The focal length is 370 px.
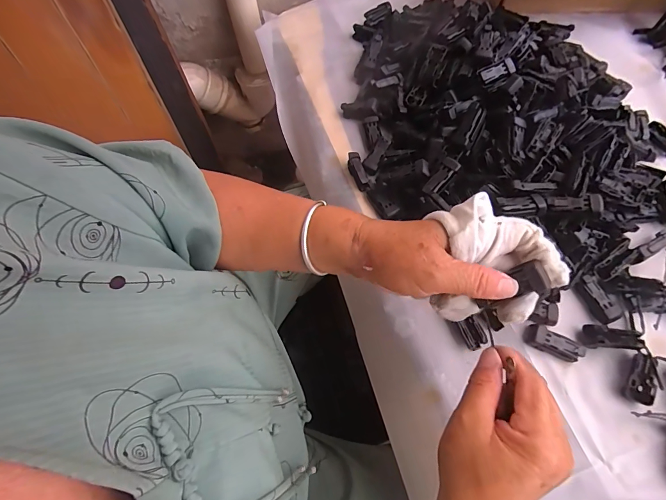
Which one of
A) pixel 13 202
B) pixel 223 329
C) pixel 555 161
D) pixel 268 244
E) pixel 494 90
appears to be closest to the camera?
pixel 13 202

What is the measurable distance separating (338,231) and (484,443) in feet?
0.554

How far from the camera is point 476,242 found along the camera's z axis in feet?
0.795

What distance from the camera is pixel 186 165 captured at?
0.302m

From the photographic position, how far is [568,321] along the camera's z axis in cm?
36.3

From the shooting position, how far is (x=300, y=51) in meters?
0.529

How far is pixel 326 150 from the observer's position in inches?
18.52

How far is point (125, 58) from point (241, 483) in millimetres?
621

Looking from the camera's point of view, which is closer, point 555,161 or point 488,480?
point 488,480

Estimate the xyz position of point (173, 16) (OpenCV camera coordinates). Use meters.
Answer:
(-0.273, -0.397, 0.626)

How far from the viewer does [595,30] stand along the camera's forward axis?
52.2 cm

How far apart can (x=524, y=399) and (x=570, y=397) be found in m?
0.146

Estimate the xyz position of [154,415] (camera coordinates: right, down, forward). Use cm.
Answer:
(-10.1, 9.3, 20.8)

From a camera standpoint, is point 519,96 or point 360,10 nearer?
point 519,96

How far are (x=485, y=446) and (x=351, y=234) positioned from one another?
16.3cm

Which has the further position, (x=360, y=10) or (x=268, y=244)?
(x=360, y=10)

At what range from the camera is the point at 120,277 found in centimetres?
21.1

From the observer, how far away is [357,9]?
0.542 meters

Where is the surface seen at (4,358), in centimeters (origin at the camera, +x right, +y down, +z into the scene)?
(-14.0, 4.6, 15.7)

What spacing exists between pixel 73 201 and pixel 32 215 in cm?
2.2

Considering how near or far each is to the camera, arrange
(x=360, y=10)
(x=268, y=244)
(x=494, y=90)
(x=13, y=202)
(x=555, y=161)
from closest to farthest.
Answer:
1. (x=13, y=202)
2. (x=268, y=244)
3. (x=555, y=161)
4. (x=494, y=90)
5. (x=360, y=10)

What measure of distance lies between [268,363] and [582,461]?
0.282m

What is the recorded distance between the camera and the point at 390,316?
38.2 centimetres
